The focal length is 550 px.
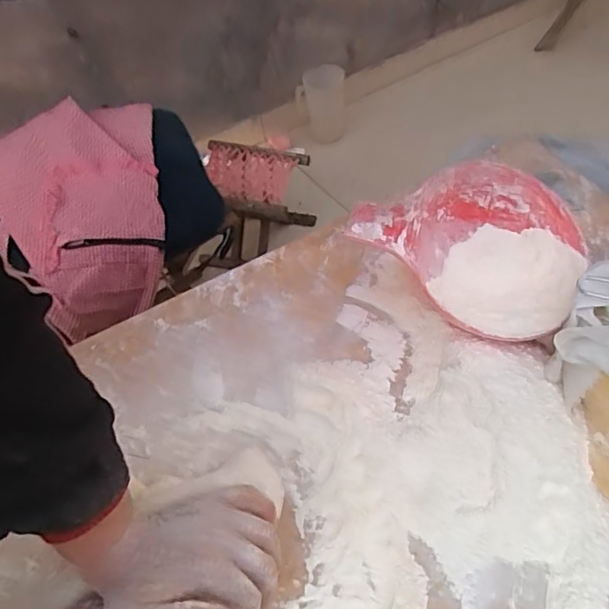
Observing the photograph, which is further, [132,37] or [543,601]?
[132,37]

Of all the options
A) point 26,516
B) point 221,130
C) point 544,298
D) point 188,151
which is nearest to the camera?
point 26,516

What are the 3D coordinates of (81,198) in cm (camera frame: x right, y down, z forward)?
(-32.4, -15.9, 88.7)

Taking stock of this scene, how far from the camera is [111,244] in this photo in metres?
0.861

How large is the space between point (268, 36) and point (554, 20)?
0.753m

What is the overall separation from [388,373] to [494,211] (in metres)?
0.207

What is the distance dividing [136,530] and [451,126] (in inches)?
59.71

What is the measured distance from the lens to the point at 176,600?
1.145ft

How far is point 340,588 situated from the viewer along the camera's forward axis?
0.426 m

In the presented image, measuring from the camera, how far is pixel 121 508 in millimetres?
397

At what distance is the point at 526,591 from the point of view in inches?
15.87

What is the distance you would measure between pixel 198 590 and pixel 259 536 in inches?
2.18

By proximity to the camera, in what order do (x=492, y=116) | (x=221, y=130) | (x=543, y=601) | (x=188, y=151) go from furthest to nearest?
(x=492, y=116)
(x=221, y=130)
(x=188, y=151)
(x=543, y=601)

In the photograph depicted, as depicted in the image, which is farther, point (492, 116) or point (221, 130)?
point (492, 116)

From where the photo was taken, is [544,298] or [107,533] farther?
[544,298]

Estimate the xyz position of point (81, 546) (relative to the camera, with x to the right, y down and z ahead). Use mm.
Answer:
(-139, 156, 379)

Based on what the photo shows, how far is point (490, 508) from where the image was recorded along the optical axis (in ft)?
1.429

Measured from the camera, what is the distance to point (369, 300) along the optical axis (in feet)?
1.876

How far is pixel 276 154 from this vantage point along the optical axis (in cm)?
119.2

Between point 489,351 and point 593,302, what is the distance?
99 millimetres

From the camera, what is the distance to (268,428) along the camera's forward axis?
0.508 metres

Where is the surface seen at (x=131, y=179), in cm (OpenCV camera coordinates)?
(-25.7, -19.3, 90.1)

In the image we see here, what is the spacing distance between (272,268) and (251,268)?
0.84 inches
